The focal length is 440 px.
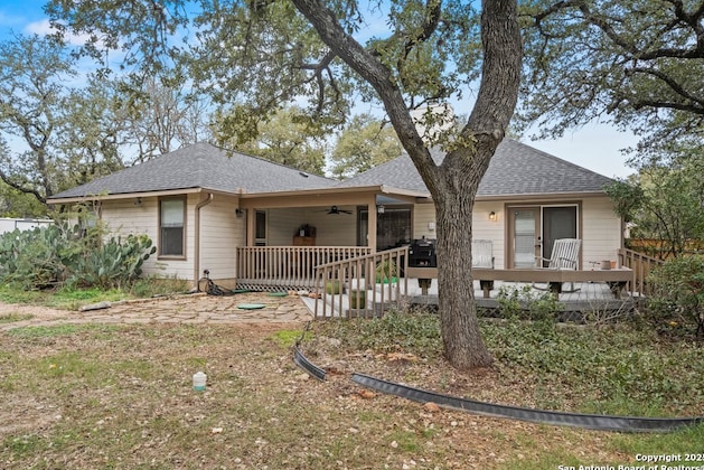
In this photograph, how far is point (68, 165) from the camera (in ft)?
61.5

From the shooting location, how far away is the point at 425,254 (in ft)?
35.5

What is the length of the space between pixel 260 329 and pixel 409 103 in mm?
3870

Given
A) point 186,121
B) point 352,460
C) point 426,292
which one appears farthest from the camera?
point 186,121

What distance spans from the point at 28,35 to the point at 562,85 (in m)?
18.6

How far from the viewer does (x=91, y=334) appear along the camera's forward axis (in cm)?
627

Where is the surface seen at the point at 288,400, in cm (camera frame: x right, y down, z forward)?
(-53, 138, 369)

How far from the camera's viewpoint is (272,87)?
667cm

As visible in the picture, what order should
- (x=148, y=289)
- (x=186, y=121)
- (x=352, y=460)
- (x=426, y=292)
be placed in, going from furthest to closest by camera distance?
(x=186, y=121) > (x=148, y=289) > (x=426, y=292) > (x=352, y=460)

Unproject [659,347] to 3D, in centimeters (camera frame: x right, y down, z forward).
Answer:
(363, 133, 521)

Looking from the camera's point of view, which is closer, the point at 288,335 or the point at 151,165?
the point at 288,335

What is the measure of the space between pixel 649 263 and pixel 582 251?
336 cm

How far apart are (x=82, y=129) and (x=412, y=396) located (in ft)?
64.1

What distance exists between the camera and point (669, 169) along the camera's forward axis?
11.9 metres

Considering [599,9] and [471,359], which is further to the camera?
[599,9]

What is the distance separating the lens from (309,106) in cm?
700

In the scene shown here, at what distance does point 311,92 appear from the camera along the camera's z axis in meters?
7.00

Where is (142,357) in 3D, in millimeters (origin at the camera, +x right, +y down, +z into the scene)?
(-2419, 1417, 5089)

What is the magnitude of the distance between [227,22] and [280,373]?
15.0 ft

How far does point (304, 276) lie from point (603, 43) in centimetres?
865

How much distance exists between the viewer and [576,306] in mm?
6597

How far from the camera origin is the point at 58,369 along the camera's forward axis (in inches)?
178

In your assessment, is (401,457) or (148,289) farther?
(148,289)
